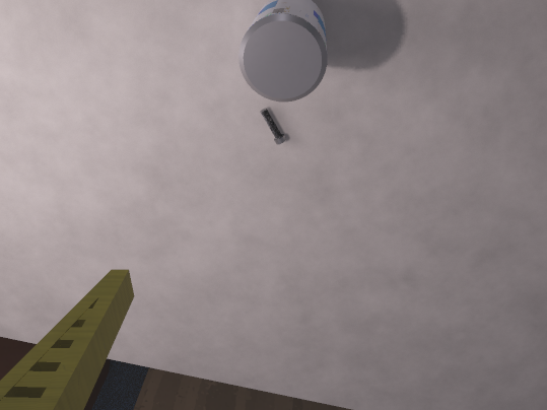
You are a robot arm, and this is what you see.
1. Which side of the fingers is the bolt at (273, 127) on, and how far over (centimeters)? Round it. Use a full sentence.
The side-to-side move that centers the gripper on the bolt at (273, 127) is 4 cm left.
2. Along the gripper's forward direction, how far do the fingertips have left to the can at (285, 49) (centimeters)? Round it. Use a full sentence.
Ignoring sideways offset, the can at (285, 49) is ahead of the fingertips along the gripper's axis by 25 cm.
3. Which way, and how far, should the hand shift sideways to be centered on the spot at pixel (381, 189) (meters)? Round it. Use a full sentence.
With respect to the gripper tips, the lateral displacement of the spot at pixel (381, 189) is 0.08 m right.
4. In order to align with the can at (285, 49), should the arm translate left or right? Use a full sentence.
Relative to my fingers, the can at (285, 49) is on my left.
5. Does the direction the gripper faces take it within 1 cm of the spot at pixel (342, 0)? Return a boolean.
False
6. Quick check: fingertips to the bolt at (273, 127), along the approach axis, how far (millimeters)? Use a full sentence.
To be level with the bolt at (273, 127), the gripper must still advance 367 mm.
